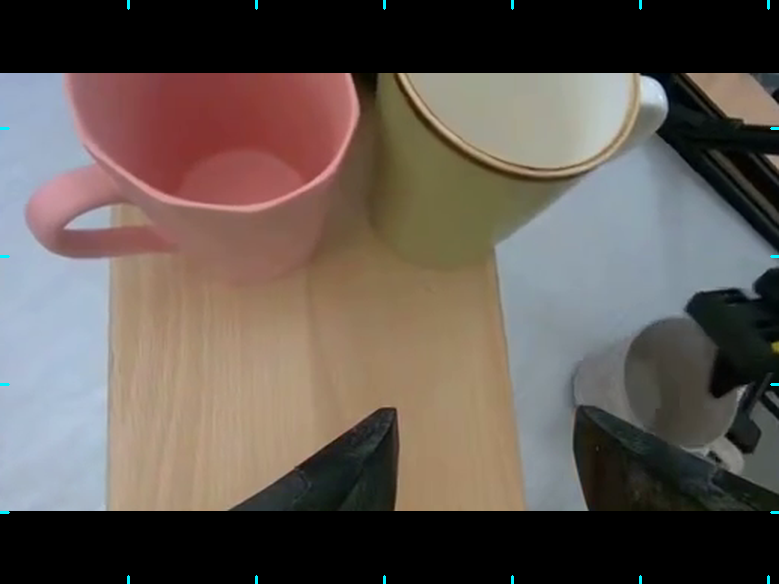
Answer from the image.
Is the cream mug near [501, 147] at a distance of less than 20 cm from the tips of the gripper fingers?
Yes
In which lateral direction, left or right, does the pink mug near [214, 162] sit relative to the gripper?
Left
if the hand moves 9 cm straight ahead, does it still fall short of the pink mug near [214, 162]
Yes
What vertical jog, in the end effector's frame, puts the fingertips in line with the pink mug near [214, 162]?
Up 5.9 cm
